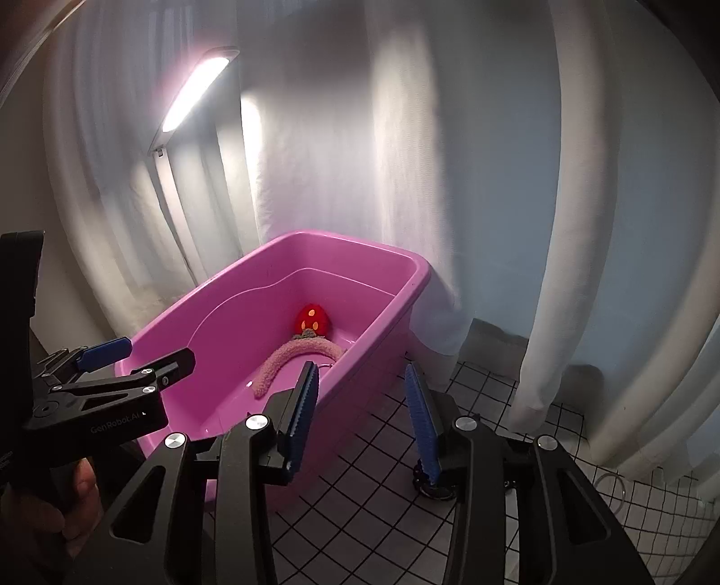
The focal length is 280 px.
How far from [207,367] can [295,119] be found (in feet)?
1.26

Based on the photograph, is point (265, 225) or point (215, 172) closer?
point (265, 225)

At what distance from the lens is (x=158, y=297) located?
552 mm

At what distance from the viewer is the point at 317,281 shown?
0.47m

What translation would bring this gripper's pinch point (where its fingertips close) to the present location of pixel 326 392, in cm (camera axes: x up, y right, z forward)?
(-2.7, -2.7, 6.9)

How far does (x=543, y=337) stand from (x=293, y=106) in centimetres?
42.5

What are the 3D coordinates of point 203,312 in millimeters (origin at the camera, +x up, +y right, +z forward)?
(-9, -220, 341)

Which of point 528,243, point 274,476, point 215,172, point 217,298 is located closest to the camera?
point 274,476

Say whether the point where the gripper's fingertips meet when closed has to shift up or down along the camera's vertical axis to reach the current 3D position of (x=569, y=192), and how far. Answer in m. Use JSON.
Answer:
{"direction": "up", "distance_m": 0.126}

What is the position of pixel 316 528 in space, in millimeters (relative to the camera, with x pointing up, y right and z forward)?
(-264, -54, 250)

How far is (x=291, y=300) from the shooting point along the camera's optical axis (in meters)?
0.47

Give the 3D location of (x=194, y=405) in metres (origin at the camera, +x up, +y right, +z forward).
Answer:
(-0.149, -0.253, 0.347)

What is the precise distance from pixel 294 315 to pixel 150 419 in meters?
0.39

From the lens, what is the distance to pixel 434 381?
406mm

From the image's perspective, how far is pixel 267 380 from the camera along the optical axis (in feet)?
1.38

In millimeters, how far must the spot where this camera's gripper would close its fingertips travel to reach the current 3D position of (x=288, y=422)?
56

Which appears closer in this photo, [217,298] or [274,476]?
[274,476]

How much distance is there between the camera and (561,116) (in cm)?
14.0

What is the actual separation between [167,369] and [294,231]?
1.111 feet

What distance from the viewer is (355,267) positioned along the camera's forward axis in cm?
40.4

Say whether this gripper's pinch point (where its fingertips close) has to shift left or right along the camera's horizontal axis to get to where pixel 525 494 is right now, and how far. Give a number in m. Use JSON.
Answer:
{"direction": "right", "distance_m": 0.047}

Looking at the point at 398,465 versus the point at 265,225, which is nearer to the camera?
the point at 398,465

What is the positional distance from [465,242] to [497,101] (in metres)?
0.17

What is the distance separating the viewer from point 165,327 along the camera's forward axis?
0.29m

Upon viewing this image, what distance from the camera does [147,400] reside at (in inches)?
3.83

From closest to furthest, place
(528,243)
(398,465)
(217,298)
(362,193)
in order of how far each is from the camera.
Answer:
1. (528,243)
2. (398,465)
3. (217,298)
4. (362,193)

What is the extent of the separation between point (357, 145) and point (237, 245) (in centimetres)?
42.0
